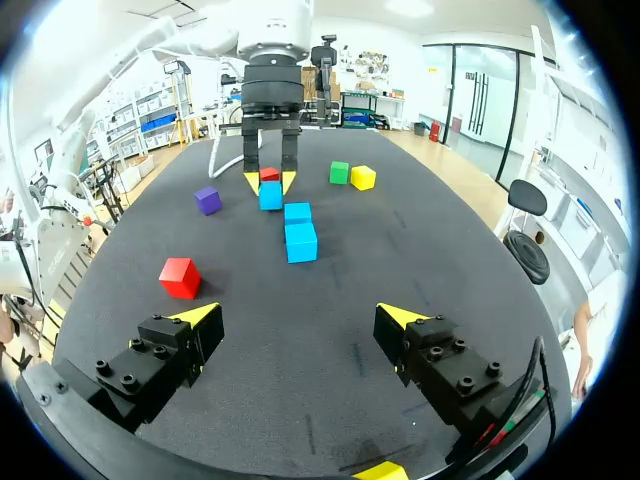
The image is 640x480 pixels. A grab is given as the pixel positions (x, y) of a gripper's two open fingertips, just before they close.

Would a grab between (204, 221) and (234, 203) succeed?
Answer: No

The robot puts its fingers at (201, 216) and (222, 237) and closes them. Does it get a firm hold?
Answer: No

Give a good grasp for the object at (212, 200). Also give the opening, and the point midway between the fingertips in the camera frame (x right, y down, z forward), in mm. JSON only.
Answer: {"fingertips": [[194, 214], [223, 197]], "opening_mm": 55, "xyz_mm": [-148, -41, 300]}

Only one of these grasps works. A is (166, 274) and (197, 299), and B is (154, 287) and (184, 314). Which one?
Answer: A

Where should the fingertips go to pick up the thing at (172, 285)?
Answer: [[157, 283], [216, 279]]

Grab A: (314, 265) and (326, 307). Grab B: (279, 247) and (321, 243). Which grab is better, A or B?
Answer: B

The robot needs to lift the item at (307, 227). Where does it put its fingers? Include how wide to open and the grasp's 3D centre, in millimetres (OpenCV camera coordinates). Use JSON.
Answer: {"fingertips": [[277, 251], [324, 245]], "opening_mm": 52, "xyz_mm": [-6, 17, 230]}

